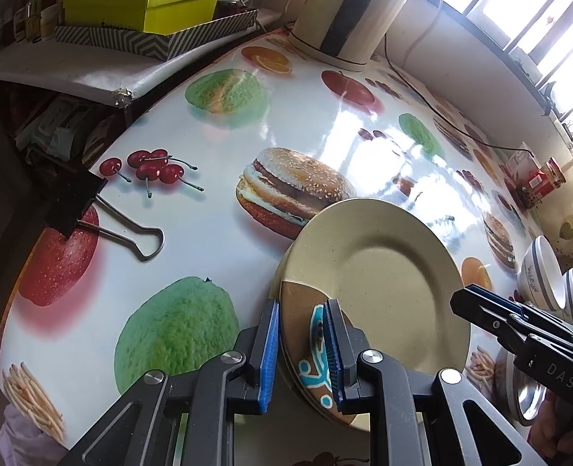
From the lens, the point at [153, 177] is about 16.5 cm away.
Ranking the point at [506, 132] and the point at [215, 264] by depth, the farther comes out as the point at [506, 132].
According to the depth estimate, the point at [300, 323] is 11.4 cm from the camera.
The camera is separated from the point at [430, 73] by 47.1 cm.
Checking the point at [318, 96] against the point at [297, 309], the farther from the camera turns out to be the point at [318, 96].
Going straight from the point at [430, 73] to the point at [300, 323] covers 65.7 cm.
